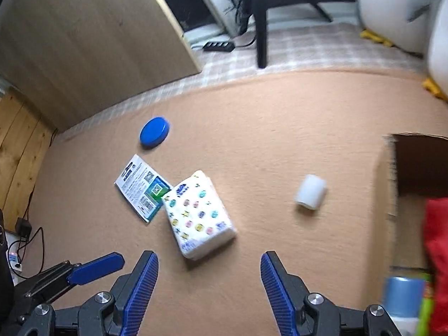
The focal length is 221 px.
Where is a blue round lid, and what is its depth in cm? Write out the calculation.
Pixel: (155, 131)
Edge pixels: (141, 146), (166, 120)
Apparent span = √((166 − 141)² + (146 − 120)²) = 36 px
Actual span ≈ 5.3 cm
Depth = focal length × actual span ÷ apparent span = 221 × 5.3 ÷ 36 = 32.5 cm
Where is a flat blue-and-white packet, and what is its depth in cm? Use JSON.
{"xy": [142, 187], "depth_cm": 28.4}
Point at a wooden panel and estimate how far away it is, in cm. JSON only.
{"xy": [93, 34], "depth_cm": 28.2}
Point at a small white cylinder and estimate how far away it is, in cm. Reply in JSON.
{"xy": [310, 191], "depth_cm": 17.7}
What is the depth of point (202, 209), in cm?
20.3
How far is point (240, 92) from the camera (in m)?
0.273
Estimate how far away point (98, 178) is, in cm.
36.3
